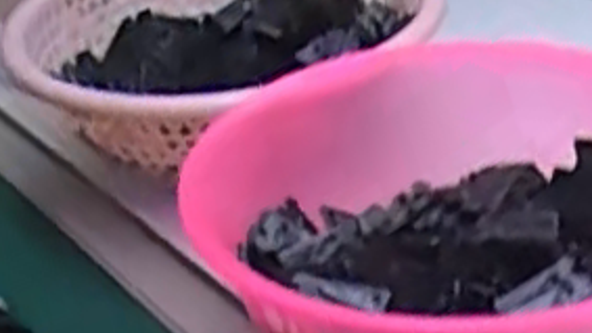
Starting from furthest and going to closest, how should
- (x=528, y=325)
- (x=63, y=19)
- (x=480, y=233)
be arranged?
(x=63, y=19), (x=480, y=233), (x=528, y=325)

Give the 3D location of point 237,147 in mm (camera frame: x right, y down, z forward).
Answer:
(-23, -7, 500)

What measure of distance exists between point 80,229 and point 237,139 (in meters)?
0.130

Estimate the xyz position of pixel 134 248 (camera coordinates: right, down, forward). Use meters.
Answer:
(-0.073, 0.037, 0.583)

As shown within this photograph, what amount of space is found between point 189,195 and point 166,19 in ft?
0.741

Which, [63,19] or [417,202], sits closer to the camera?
[417,202]

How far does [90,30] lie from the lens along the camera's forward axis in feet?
2.113

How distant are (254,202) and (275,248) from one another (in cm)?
2.9

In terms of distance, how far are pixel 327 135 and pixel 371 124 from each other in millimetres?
19

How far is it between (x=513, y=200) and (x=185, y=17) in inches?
9.43

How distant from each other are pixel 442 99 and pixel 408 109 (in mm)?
14

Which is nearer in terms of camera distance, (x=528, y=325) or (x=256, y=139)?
(x=528, y=325)

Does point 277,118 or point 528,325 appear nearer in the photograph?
point 528,325

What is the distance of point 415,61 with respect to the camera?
0.529 meters

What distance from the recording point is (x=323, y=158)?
0.524 m

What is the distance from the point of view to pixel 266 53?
58.9 cm

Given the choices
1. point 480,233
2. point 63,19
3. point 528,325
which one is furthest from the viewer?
point 63,19

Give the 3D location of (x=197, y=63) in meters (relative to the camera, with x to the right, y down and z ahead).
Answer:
(-0.049, -0.051, 0.642)

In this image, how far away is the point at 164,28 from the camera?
65.9 cm

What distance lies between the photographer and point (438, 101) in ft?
1.736

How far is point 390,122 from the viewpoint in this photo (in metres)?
0.529

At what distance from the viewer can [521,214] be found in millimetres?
488

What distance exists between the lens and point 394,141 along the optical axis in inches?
20.89
